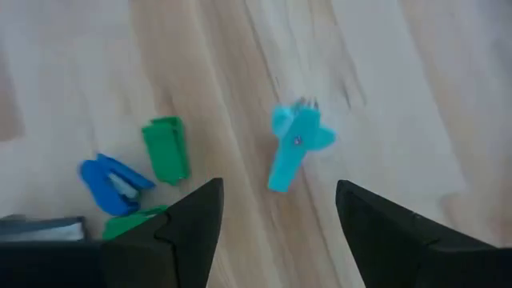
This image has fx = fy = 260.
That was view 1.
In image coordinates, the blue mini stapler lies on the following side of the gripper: left.
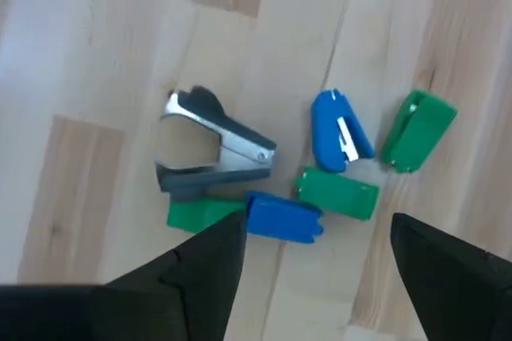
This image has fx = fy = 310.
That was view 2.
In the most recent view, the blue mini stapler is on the right.
